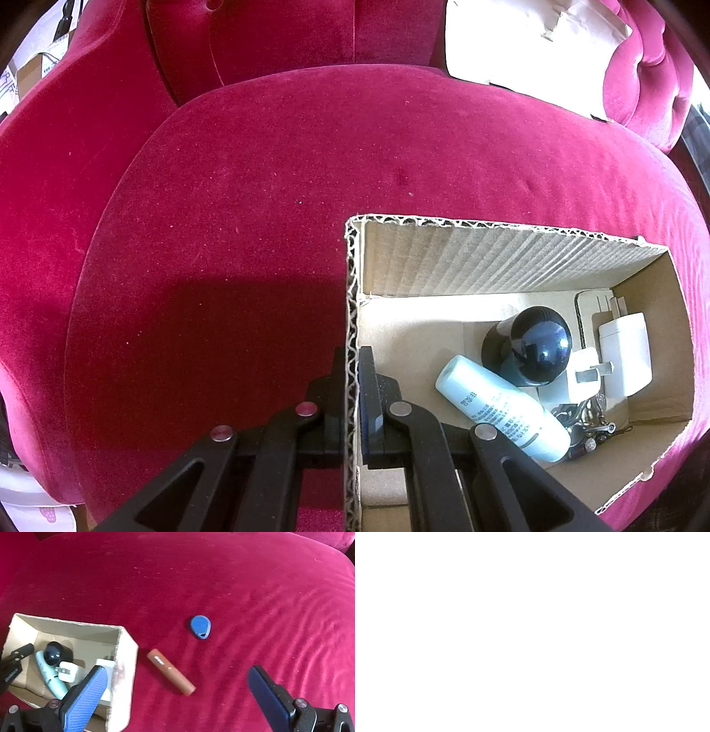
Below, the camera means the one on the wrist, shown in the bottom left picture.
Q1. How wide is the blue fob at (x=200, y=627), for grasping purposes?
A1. 2.9 cm.

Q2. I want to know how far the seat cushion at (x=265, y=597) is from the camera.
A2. 24.9 cm.

